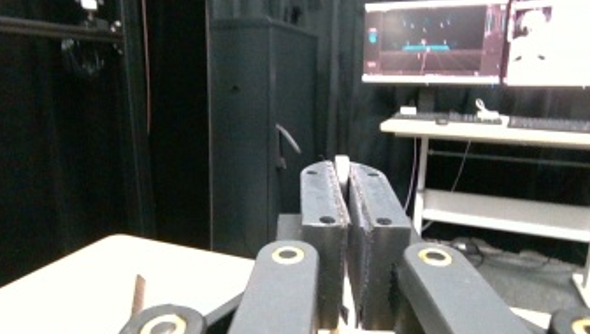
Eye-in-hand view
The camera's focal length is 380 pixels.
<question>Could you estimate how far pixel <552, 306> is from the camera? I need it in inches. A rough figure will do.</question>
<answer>roughly 58 in</answer>
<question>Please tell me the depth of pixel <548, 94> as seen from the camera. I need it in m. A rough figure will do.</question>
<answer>roughly 1.62 m</answer>
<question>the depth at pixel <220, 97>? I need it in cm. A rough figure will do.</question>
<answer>roughly 166 cm</answer>
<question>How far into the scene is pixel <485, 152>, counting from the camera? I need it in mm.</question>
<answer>roughly 1778 mm</answer>
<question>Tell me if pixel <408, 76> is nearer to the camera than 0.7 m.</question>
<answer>no</answer>
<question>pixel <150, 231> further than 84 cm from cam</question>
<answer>yes</answer>
